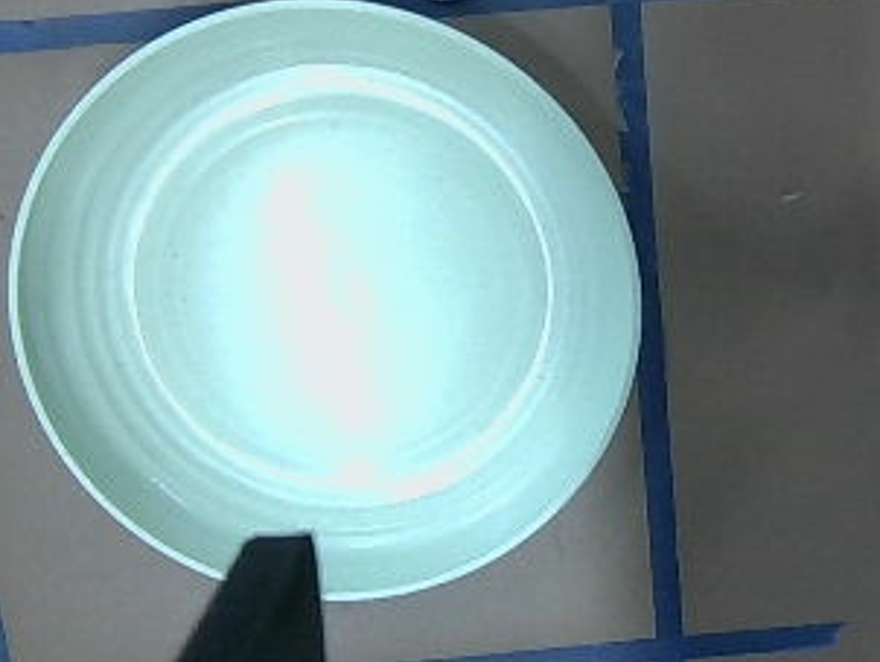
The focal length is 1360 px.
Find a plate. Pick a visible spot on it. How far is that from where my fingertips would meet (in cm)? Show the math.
Where the fingertips would meet: at (727, 569), depth ≈ 15.9 cm
Plate: at (324, 272), depth ≈ 44.5 cm
Ahead = object depth − fingertip depth = 44.5 − 15.9 = 28.6 cm
Right of the fingertips ≈ -11.1 cm
Down from the fingertips ≈ -2.7 cm
Straight-line distance = √(ahead² + right² + down²) = √(28.6² + (-11.1)² + (-2.7)²) = 30.8 cm
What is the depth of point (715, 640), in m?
0.493
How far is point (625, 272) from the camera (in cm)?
43.6
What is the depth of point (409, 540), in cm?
46.3
